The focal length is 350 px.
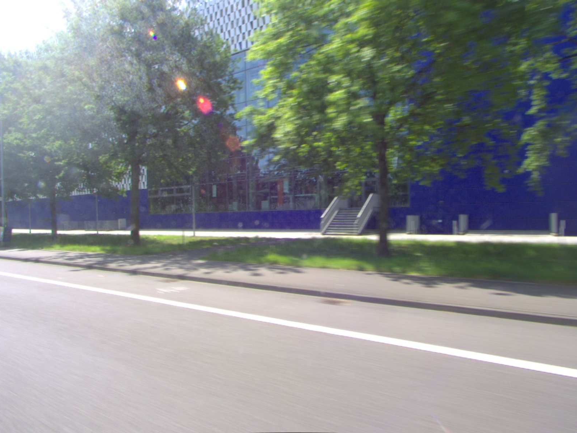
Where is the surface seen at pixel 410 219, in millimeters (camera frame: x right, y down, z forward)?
(8210, 191, 23628)

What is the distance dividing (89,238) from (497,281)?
3024 cm

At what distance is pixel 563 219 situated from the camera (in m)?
21.4

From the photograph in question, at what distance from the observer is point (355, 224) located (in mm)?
25242

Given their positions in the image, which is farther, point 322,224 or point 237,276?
point 322,224

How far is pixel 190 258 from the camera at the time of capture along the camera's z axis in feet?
44.6

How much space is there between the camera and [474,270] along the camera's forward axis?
27.9 ft

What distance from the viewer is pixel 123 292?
7947 millimetres

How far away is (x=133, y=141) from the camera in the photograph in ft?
70.9

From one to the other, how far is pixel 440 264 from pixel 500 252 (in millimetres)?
5002

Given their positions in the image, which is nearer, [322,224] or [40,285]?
[40,285]

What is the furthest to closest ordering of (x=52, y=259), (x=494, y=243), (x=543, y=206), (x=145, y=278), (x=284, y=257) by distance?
(x=543, y=206) > (x=494, y=243) > (x=52, y=259) > (x=284, y=257) > (x=145, y=278)

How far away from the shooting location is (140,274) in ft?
35.6

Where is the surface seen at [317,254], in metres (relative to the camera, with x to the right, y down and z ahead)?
(1.08, 1.35, 13.19)

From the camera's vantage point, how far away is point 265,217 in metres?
33.7

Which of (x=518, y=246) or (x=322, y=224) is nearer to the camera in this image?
(x=518, y=246)

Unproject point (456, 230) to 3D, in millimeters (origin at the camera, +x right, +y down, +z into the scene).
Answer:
(11775, 966, 24668)

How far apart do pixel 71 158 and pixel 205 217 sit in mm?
16646

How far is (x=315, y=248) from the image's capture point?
1648cm

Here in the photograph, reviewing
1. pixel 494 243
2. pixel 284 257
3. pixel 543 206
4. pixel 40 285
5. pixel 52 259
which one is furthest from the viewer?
pixel 543 206

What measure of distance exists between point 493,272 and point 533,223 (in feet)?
58.3

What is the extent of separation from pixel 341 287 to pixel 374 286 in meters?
0.73

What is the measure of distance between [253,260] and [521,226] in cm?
1927
